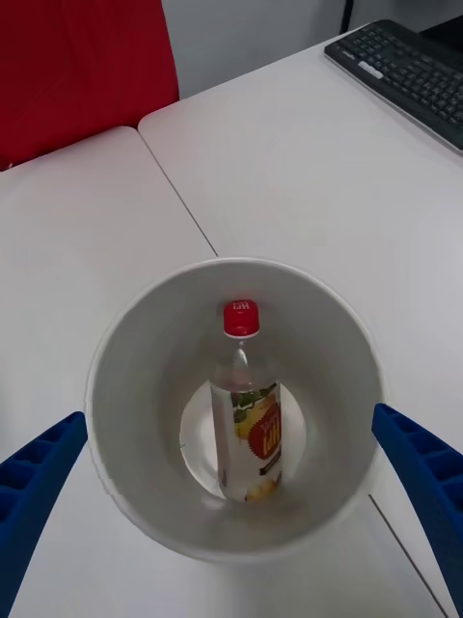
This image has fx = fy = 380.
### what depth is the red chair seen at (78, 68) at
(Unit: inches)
23.0 inches

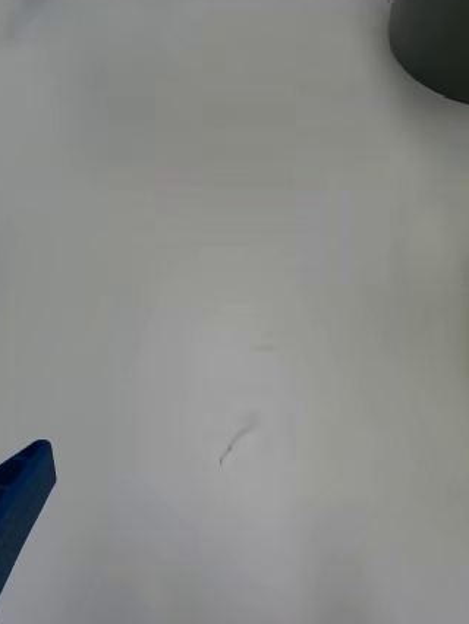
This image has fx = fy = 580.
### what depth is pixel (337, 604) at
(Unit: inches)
12.9 inches

